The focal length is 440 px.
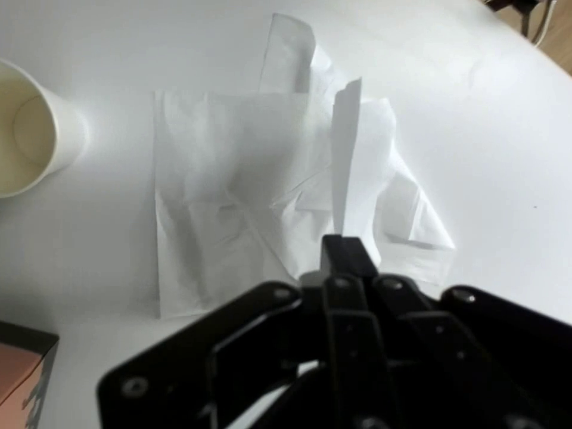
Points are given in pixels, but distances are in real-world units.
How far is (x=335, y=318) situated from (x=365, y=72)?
33.4 centimetres

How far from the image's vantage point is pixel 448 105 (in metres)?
0.409

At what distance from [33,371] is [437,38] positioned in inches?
17.59

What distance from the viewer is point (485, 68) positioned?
1.340ft

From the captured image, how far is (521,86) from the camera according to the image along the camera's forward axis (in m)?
0.416

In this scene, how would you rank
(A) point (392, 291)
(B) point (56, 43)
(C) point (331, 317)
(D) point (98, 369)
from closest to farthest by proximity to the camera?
(C) point (331, 317) < (A) point (392, 291) < (B) point (56, 43) < (D) point (98, 369)

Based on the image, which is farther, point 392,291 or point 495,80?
point 495,80

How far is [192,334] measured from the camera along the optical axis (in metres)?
0.101

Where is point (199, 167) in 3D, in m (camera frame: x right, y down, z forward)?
(-0.077, -0.042, 0.387)

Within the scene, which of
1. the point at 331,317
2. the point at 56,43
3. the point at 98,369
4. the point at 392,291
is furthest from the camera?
the point at 98,369

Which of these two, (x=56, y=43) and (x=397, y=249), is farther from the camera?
(x=397, y=249)

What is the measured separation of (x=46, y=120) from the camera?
36.1 centimetres

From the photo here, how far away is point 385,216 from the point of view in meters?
0.412

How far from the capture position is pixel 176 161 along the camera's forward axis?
1.260 ft

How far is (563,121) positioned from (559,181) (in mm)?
56

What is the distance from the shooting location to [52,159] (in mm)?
271

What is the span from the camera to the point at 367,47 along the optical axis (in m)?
0.392

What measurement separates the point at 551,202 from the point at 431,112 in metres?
0.152

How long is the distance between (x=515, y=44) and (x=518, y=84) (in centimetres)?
3.6

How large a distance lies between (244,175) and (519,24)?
122.4 centimetres

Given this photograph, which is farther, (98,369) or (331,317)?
(98,369)

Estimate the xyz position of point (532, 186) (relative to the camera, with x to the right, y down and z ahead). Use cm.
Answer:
(23.6, -2.7, 43.3)

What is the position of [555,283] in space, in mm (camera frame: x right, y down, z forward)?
(270, 69, 453)
